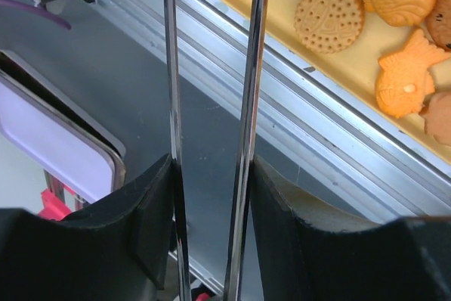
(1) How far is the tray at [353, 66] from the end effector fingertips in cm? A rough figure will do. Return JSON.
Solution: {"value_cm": 14}
